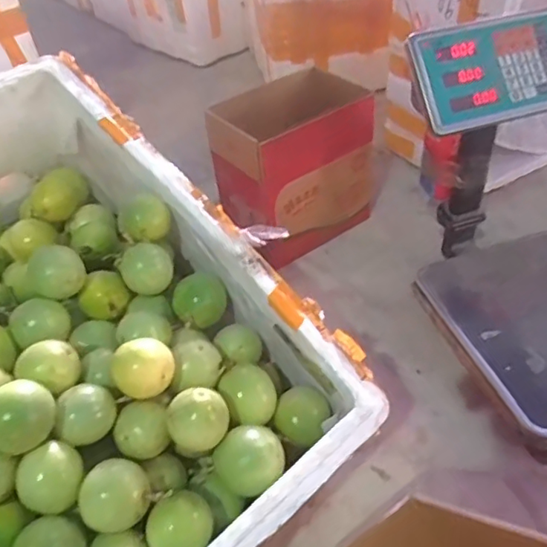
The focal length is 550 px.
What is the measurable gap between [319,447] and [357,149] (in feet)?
2.104

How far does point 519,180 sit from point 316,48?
2.112 ft

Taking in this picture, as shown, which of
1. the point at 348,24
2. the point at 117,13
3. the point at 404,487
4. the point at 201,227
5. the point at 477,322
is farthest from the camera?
the point at 117,13

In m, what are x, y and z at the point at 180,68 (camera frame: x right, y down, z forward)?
(-0.316, -0.693, 1.862)

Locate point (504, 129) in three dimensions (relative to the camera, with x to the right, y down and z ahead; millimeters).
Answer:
(523, -326, 1245)

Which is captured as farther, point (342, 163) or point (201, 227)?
point (342, 163)

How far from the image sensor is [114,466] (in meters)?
0.483

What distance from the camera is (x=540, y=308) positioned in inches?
32.19

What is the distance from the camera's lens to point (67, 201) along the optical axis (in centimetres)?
71.3

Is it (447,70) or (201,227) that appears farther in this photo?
(447,70)

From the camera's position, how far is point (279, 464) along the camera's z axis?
1.649 feet

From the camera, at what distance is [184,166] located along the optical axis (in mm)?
1583

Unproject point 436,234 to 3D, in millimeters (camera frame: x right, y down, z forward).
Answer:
(317, -76, 1070)

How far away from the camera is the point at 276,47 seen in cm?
147.1

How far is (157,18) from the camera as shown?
1799mm

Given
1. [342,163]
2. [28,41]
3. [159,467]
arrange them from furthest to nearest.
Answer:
[28,41] → [342,163] → [159,467]

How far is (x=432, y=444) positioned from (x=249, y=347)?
1.196 ft

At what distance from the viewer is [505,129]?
124.4 centimetres

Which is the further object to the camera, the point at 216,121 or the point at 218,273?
the point at 216,121

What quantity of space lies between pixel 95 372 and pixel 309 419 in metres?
0.219

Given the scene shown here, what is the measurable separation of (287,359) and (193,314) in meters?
0.116

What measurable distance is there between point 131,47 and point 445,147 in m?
1.520

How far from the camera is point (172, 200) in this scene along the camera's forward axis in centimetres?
62.1
